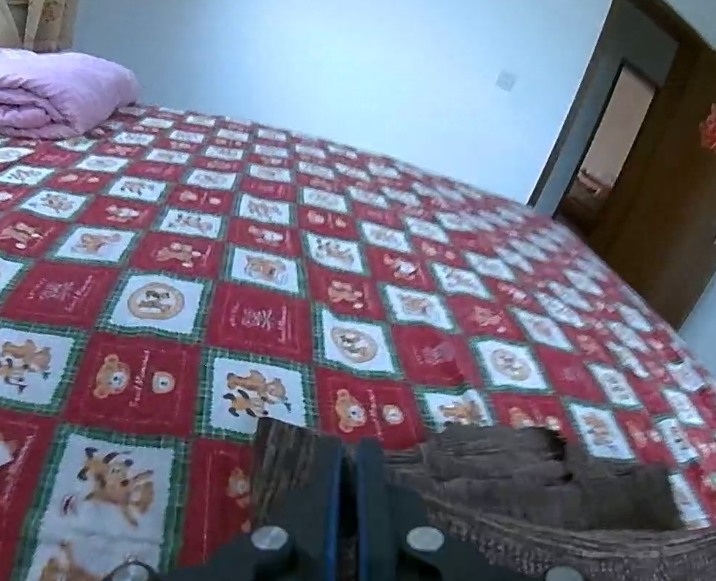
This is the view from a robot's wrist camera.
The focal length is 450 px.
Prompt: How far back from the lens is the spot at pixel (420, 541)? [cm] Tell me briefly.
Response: Close to 7.0 centimetres.

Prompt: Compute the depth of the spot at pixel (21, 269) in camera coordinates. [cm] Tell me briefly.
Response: 34.6 centimetres, roughly.

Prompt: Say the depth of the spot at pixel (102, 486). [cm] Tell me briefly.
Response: Roughly 21.4 centimetres from the viewpoint.

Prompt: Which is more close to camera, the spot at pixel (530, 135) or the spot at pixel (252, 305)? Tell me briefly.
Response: the spot at pixel (252, 305)

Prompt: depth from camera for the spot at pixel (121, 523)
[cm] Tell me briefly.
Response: It's 19.9 centimetres away.

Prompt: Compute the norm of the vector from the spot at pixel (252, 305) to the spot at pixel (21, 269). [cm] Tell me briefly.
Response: Looks like 24.2 centimetres.

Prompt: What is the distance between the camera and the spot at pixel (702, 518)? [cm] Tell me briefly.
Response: 34.9 centimetres, roughly.

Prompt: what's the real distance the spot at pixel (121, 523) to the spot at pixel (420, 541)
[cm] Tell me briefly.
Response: Roughly 21.0 centimetres in a straight line.

